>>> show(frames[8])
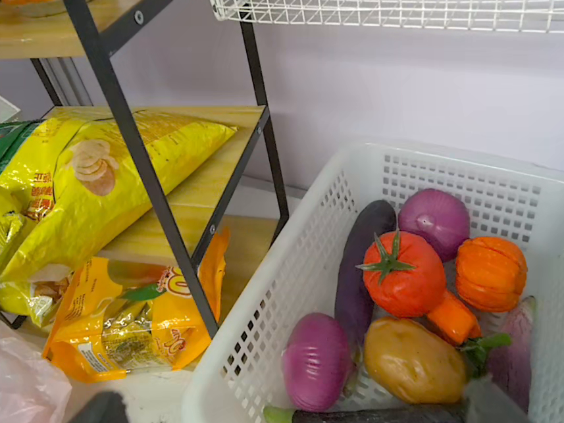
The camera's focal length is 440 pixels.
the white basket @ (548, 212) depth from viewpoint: 444 millimeters.
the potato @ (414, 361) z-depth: 385 millimeters.
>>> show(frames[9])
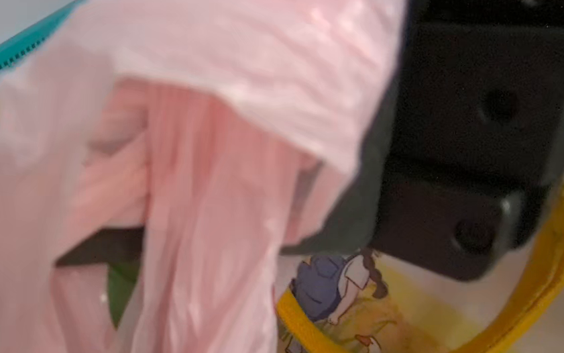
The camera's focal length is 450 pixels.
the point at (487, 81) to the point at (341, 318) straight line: 217 millimeters.
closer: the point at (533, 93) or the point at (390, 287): The point at (533, 93).
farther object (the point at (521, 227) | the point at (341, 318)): The point at (341, 318).
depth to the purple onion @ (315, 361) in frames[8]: 386 millimeters.
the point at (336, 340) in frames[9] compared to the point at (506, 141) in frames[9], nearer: The point at (506, 141) in frames[9].
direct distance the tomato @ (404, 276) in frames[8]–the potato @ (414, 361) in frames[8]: 66 millimeters.
